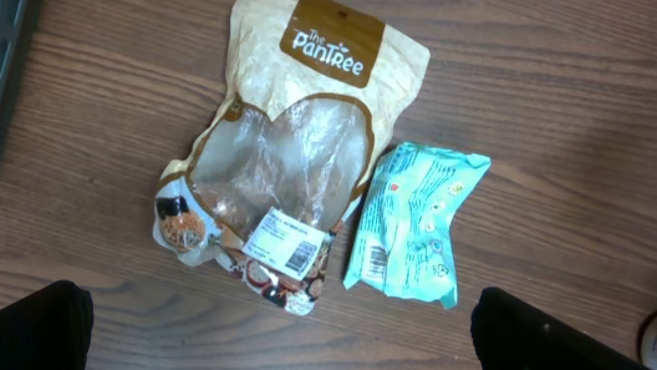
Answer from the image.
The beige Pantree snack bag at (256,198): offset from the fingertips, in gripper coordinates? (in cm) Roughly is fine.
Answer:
1 cm to the left; 7 cm down; 17 cm forward
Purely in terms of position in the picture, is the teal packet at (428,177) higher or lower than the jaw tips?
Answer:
Higher
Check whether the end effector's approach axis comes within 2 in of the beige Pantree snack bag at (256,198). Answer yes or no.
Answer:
No
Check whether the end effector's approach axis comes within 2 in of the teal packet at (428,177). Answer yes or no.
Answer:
No
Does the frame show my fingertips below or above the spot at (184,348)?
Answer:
Above
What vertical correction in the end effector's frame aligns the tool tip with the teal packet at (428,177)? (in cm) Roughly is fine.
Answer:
6 cm down
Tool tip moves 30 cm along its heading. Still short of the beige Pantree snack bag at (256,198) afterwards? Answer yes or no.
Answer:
No
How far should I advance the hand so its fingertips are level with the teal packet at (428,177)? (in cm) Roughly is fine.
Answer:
18 cm
